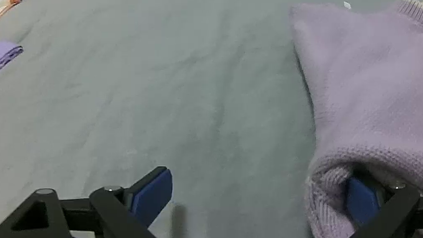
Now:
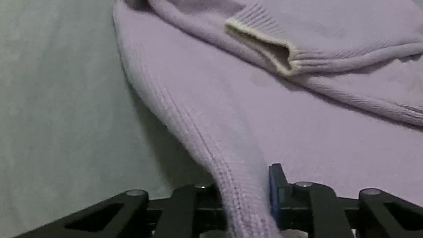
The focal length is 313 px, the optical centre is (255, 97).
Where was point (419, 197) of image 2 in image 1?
out of view
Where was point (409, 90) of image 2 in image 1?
out of view
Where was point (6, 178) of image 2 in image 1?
out of view
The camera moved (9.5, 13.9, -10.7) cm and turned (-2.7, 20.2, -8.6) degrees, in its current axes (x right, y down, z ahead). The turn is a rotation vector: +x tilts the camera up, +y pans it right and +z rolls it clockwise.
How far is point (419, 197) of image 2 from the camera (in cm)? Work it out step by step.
In image 1: out of view, so can't triangulate
Estimated depth ≈ 17.5 cm
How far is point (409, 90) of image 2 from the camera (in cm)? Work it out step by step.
In image 1: out of view, so can't triangulate
Estimated depth ≈ 26.0 cm
